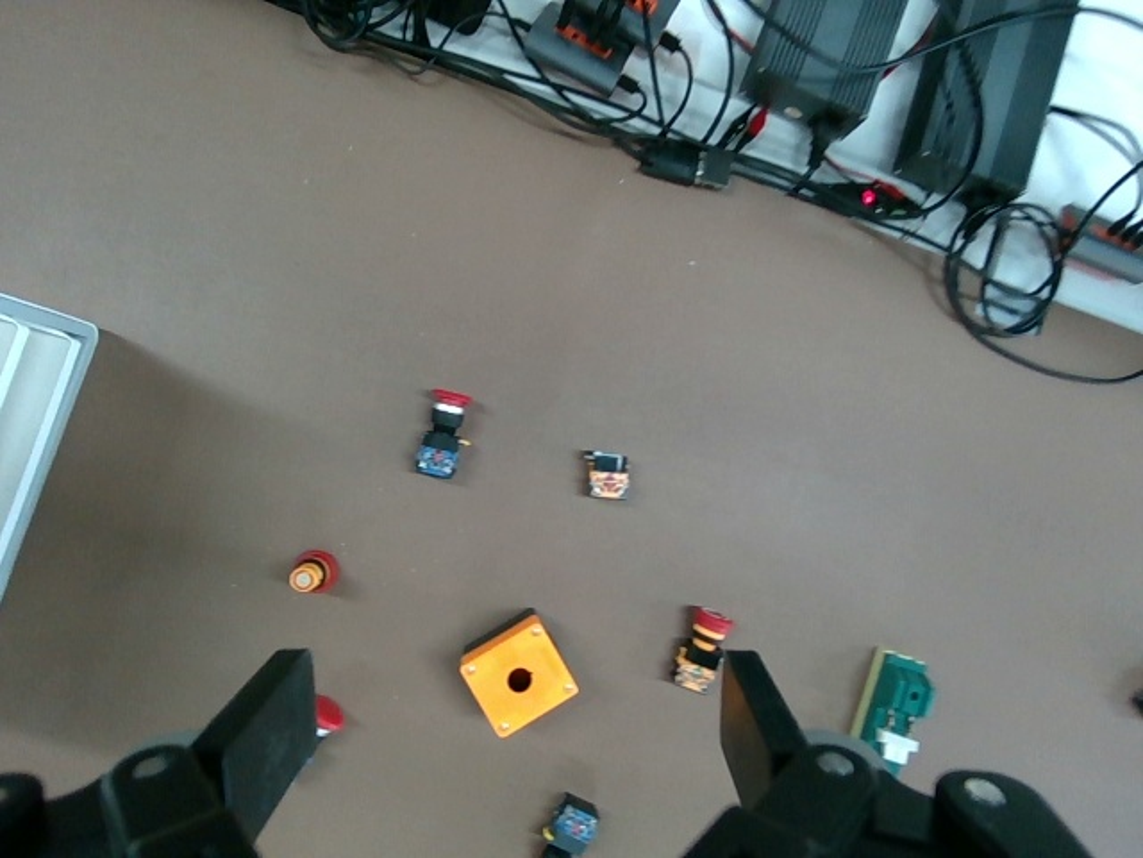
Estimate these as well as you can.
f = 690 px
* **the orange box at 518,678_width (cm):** 8
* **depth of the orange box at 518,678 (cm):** 60
